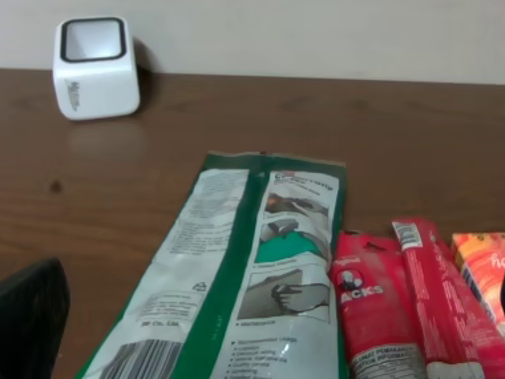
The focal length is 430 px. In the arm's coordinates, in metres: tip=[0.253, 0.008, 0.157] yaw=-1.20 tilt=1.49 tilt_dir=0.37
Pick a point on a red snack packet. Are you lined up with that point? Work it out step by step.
Red snack packet: pixel (367, 267)
Spot straight below the gripper: below the picture
Offset right in the picture ≈ 0.057 m
Offset up in the picture ≈ 0.141 m
Picture right, in the arm's axes = (cos(yaw), sin(yaw)) = (cos(-1.20), sin(-1.20)) = (0.362, -0.932)
Picture up, in the arm's axes = (-sin(yaw), cos(yaw)) = (0.932, 0.362)
Move = offset right × picture right + offset up × picture up = 0.057 × (0.362, -0.932) + 0.141 × (0.932, 0.362) = (0.152, -0.002) m
New position = tip + move = (0.253, 0.008) + (0.152, -0.002) = (0.405, 0.006) m
Distance to move = √(0.152² + (-0.002)²) = 0.152 m
Lined up (within 0.02 m)? 0.152 ≥ 0.02, so no
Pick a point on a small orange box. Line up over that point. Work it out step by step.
Small orange box: pixel (483, 250)
Spot straight below the gripper: below the picture
Offset right in the picture ≈ 0.141 m
Offset up in the picture ≈ 0.160 m
Picture right, in the arm's axes = (cos(yaw), sin(yaw)) = (cos(-1.20), sin(-1.20)) = (0.362, -0.932)
Picture up, in the arm's axes = (-sin(yaw), cos(yaw)) = (0.932, 0.362)
Move = offset right × picture right + offset up × picture up = 0.141 × (0.362, -0.932) + 0.160 × (0.932, 0.362) = (0.200, -0.073) m
New position = tip + move = (0.253, 0.008) + (0.200, -0.073) = (0.453, -0.065) m
Distance to move = √(0.200² + (-0.073)²) = 0.213 m
Lined up before moving (within 0.02 m)? 0.213 ≥ 0.02, so no
